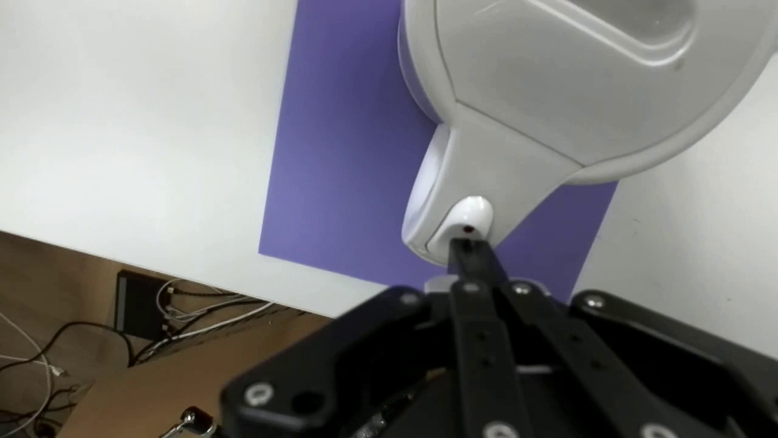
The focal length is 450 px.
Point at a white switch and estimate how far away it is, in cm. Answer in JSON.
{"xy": [472, 212], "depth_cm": 17.2}
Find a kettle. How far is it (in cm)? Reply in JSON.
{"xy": [578, 92], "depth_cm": 15.0}
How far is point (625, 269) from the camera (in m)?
0.358
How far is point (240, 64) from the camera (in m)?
0.323
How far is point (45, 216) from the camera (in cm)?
36.8
